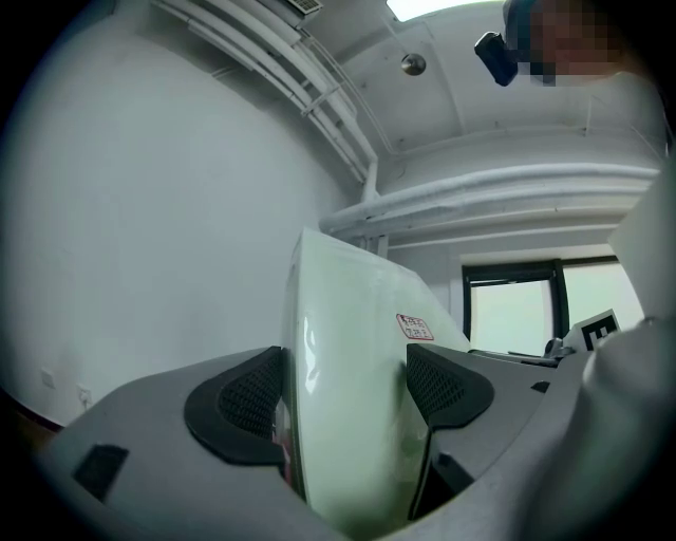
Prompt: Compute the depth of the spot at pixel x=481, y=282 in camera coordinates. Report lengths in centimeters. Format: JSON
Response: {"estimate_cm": 107.3}

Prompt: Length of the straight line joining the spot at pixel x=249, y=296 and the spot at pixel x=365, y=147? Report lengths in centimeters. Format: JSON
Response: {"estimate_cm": 156.0}

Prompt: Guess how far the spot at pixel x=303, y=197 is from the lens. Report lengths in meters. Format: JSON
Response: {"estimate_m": 1.289}

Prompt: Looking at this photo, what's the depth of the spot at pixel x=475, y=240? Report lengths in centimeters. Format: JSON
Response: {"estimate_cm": 101.1}

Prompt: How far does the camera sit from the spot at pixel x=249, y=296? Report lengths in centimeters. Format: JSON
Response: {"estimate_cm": 92.9}

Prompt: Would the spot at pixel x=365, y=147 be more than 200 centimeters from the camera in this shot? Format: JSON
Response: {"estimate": false}

